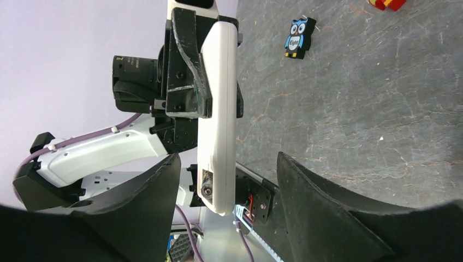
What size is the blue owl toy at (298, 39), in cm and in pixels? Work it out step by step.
Real size ≈ 6.9 cm
Opposite edges: (294, 58), (304, 18)
Apparent size = √((304 - 294)² + (58 - 18)²) = 41 px
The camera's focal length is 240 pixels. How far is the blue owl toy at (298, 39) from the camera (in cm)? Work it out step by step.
Distance = focal length × real size / apparent size = 240 × 6.9 / 41 = 40.4 cm
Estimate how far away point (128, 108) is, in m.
0.306
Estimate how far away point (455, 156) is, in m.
0.222
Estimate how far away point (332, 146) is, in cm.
35.4
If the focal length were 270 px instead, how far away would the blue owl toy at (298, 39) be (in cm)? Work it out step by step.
Distance = focal length × real size / apparent size = 270 × 6.9 / 41 = 45.4 cm
